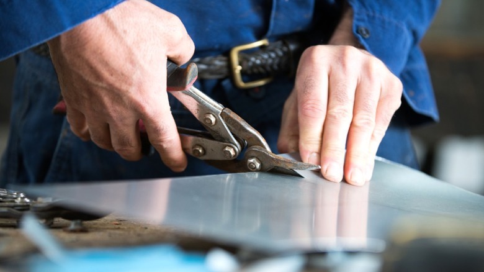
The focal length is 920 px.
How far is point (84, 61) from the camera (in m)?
0.754
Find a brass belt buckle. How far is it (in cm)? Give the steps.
Position in the image: (239, 68)
Edge pixels: (245, 88), (247, 43)
Apparent size = √((247 - 245)² + (88 - 43)²) = 45 px
True size ≈ 4.5 cm
Depth = focal length · true size / apparent size = 920 · 4.5 / 45 = 92.0 cm
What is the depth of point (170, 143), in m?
0.829
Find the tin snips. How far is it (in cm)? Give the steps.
Position in the image: (224, 131)
Edge pixels: (167, 84), (298, 176)
Apparent size = √((298 - 167)² + (176 - 84)²) = 160 px
True size ≈ 14.3 cm
Depth = focal length · true size / apparent size = 920 · 14.3 / 160 = 82.2 cm
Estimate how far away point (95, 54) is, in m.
0.751
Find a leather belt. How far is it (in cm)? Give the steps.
Position in the image: (242, 62)
Edge pixels: (31, 49), (296, 62)
Apparent size = √((296 - 31)² + (62 - 49)²) = 265 px
True size ≈ 26.8 cm
Depth = focal length · true size / apparent size = 920 · 26.8 / 265 = 93.0 cm
